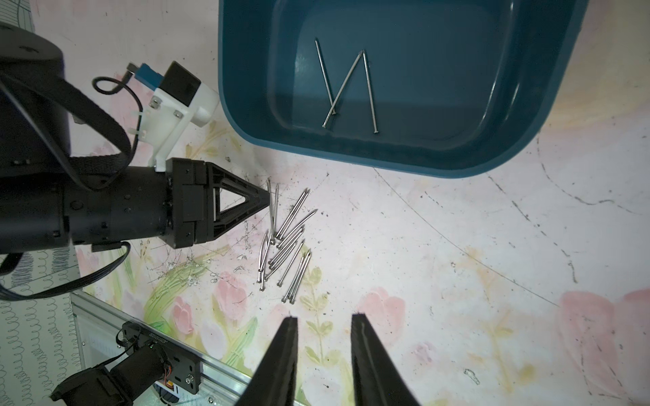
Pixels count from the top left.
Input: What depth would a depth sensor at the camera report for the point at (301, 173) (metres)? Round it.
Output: roughly 0.27 m
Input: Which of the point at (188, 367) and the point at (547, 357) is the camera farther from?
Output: the point at (188, 367)
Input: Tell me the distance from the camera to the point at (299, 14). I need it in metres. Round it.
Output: roughly 0.23 m
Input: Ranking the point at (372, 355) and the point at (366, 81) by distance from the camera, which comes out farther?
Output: the point at (366, 81)
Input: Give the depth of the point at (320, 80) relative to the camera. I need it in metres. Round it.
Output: roughly 0.24 m
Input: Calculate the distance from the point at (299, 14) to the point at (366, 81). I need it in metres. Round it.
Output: roughly 0.10 m
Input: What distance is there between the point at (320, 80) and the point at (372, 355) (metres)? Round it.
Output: roughly 0.23 m
